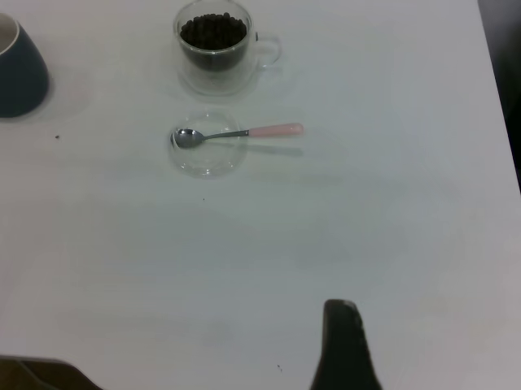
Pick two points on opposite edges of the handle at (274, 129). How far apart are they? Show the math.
Actual size ~ 6.1 cm
Opposite edges: (248, 131), (303, 128)
Size in pixels = sqrt((303 - 248)**2 + (131 - 128)**2) = 55 px
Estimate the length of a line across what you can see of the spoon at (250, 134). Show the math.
Actual size ~ 14.6 cm
Opposite edges: (173, 138), (302, 133)
Size in pixels = sqrt((302 - 173)**2 + (138 - 133)**2) = 129 px
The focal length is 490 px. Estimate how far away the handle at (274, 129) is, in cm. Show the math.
Distance from the camera = focal length * actual size / size in pixels = 490 * 6.1 / 55 = 54.3 cm
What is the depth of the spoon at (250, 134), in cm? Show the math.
Distance from the camera = focal length * actual size / size in pixels = 490 * 14.6 / 129 = 55.5 cm
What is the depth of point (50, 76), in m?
0.607
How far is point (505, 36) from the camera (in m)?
0.968
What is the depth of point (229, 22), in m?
0.563
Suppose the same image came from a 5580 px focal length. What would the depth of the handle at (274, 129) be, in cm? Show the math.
Distance from the camera = focal length * actual size / size in pixels = 5580 * 6.1 / 55 = 618.9 cm
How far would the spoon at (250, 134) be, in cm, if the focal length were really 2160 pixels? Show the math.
Distance from the camera = focal length * actual size / size in pixels = 2160 * 14.6 / 129 = 244.5 cm
